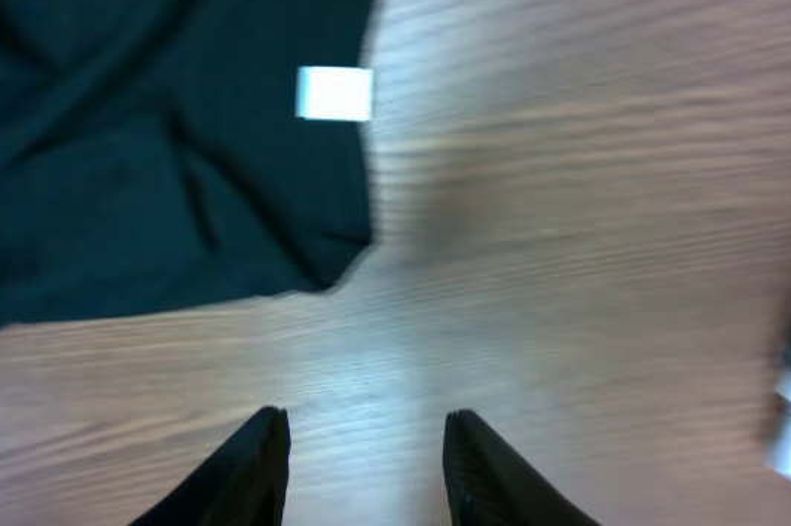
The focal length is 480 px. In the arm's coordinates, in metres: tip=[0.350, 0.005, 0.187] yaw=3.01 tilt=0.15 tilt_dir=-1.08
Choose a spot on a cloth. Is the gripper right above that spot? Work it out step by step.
Cloth: pixel (122, 186)
Going straight down, the gripper lands at: (395, 213)
Error right in the image: about -0.165 m
Error up in the image: about 0.014 m
Image right, in the arm's axes = (cos(yaw), sin(yaw)) = (cos(3.01), sin(3.01)) = (-0.991, 0.131)
Image up, in the arm's axes = (-sin(yaw), cos(yaw)) = (-0.131, -0.991)
Move = error right * image right + error up * image up = -0.165 * (-0.991, 0.131) + 0.014 * (-0.131, -0.991) = (0.162, -0.035) m
New position = tip + move = (0.350, 0.005) + (0.162, -0.035) = (0.512, -0.030) m
Length of the move = sqrt(0.162^2 + (-0.035)^2) = 0.166 m
Lined up (within 0.02 m)? 0.166 >= 0.02, so no
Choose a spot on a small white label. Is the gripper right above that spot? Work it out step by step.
Small white label: pixel (333, 94)
Going straight down, the gripper lands at: (395, 213)
Error right in the image: about -0.035 m
Error up in the image: about 0.067 m
Image right, in the arm's axes = (cos(yaw), sin(yaw)) = (cos(3.01), sin(3.01)) = (-0.991, 0.131)
Image up, in the arm's axes = (-sin(yaw), cos(yaw)) = (-0.131, -0.991)
Move = error right * image right + error up * image up = -0.035 * (-0.991, 0.131) + 0.067 * (-0.131, -0.991) = (0.026, -0.071) m
New position = tip + move = (0.350, 0.005) + (0.026, -0.071) = (0.376, -0.066) m
Length of the move = sqrt(0.026^2 + (-0.071)^2) = 0.076 m
Lined up (within 0.02 m)? 0.076 >= 0.02, so no
